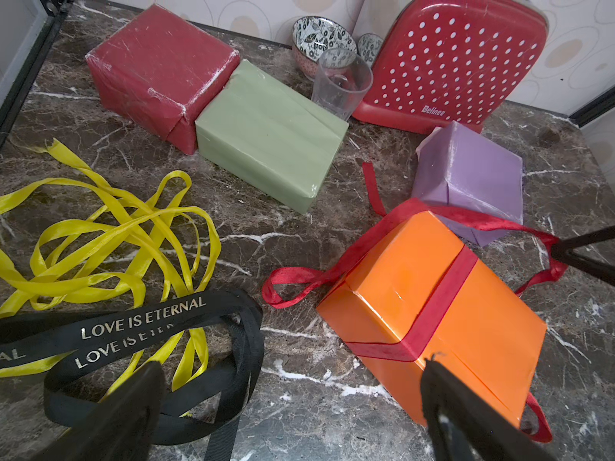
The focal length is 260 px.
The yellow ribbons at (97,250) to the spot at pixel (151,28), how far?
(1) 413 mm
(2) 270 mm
(2) 270 mm
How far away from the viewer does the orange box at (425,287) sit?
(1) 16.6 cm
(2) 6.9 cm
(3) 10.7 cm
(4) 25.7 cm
(4) 25.7 cm
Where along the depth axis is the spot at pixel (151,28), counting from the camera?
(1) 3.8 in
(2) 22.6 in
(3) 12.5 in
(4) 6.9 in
(3) 12.5 in
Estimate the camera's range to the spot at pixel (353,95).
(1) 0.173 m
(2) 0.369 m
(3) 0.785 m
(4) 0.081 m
(2) 0.369 m
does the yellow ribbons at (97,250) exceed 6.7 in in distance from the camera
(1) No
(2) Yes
(2) Yes
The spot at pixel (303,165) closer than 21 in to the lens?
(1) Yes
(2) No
(1) Yes
